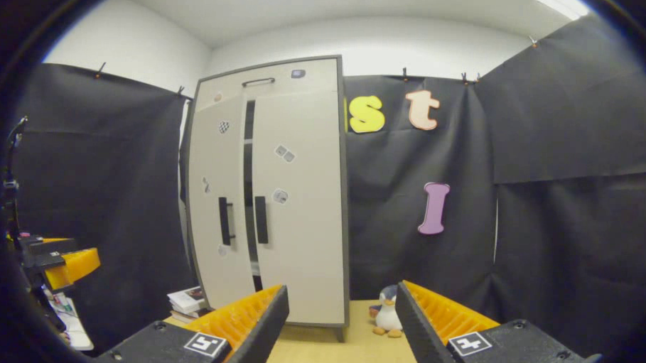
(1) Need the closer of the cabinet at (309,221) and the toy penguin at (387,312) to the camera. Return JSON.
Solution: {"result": "cabinet"}
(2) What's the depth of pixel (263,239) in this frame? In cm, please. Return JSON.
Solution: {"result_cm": 62.3}
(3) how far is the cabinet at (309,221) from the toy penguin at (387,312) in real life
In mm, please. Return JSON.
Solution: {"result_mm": 543}
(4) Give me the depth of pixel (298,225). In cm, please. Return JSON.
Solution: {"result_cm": 62.4}
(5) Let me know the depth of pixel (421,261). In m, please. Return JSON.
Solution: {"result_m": 1.067}
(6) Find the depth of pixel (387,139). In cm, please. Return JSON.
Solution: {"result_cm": 114.7}
